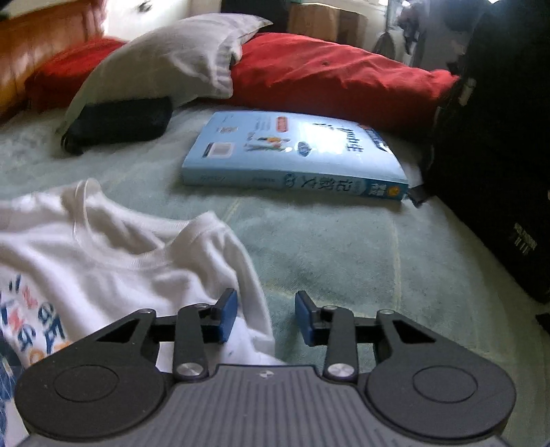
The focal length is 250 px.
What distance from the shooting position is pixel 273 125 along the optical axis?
340mm

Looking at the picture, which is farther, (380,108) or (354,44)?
(354,44)

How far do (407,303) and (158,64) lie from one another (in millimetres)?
515

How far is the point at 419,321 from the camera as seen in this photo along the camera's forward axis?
166 millimetres

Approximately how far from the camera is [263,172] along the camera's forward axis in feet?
0.860

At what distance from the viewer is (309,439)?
35mm

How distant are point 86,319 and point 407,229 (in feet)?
0.982

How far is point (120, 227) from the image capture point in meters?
0.212

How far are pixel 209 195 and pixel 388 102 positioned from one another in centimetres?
36.7

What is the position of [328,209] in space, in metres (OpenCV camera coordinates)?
(0.062, -0.027, 0.251)

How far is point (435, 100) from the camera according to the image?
0.347m

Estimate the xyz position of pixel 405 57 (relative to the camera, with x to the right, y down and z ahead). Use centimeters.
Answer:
(84.3, -107.9, 110.0)

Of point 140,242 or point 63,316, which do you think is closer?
point 63,316

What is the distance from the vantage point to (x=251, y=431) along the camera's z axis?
37 mm

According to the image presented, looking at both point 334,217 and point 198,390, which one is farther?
point 334,217

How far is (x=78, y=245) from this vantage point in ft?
0.630

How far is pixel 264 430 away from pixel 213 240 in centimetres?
16.2
